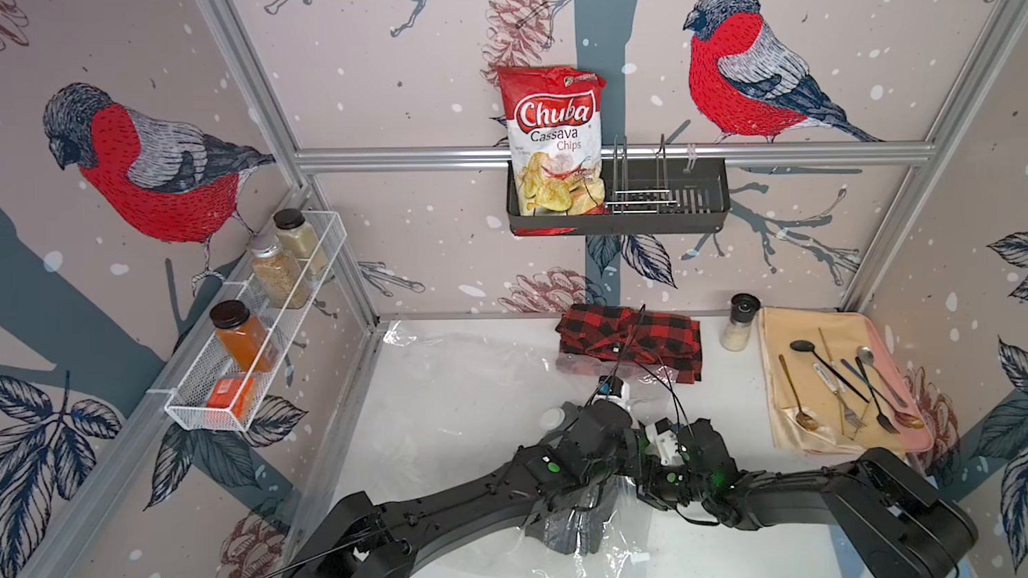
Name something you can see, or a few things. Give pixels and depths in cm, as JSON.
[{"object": "Chuba cassava chips bag", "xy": [557, 138], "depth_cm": 82.6}, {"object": "spice jar silver lid", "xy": [281, 276], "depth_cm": 76.9}, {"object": "iridescent spoon", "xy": [904, 419], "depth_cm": 101.9}, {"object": "black ladle spoon", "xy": [802, 346], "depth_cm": 115.6}, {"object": "small orange box", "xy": [229, 392], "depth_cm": 68.7}, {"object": "white handled fork", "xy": [825, 376], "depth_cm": 109.2}]
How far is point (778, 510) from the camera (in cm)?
63.4
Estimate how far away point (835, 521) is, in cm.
51.5
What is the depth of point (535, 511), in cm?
57.7
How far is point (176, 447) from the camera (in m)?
0.70
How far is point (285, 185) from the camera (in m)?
0.96
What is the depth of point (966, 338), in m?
0.92
